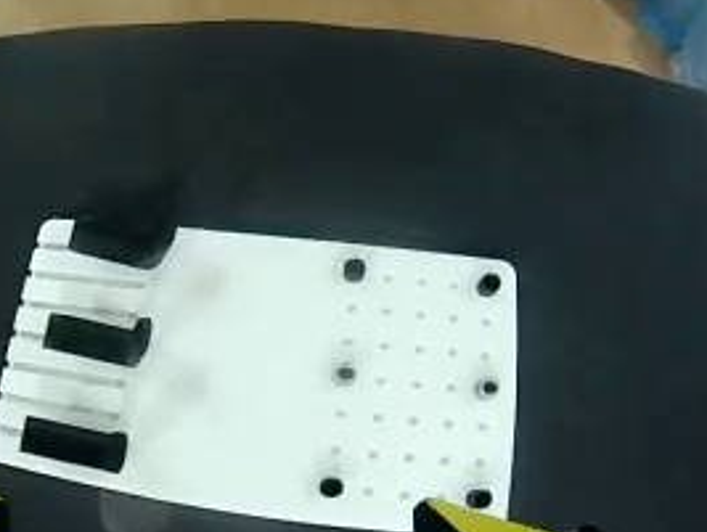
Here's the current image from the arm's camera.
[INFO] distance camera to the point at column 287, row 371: 29.5 cm
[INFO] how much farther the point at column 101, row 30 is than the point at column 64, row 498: 13.8 cm
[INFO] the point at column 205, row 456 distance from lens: 27.4 cm
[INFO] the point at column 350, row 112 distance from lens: 37.5 cm
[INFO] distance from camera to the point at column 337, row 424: 28.6 cm
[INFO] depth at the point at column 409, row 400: 29.5 cm
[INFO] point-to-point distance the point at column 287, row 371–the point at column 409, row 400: 6.8 cm
